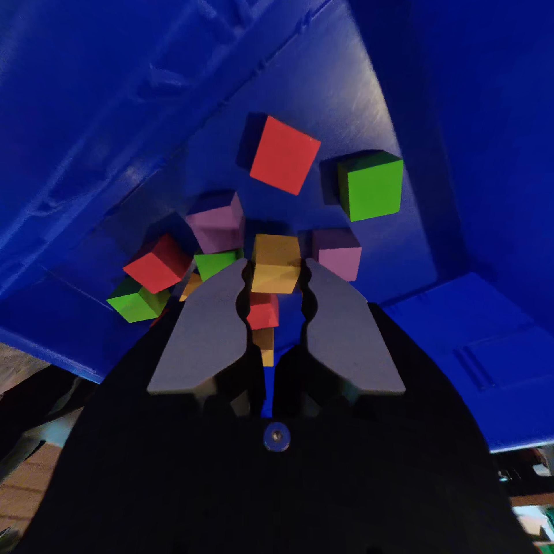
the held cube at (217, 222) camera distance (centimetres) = 12.3
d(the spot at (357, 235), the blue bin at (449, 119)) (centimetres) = 7.2
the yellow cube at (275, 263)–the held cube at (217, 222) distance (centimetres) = 3.8
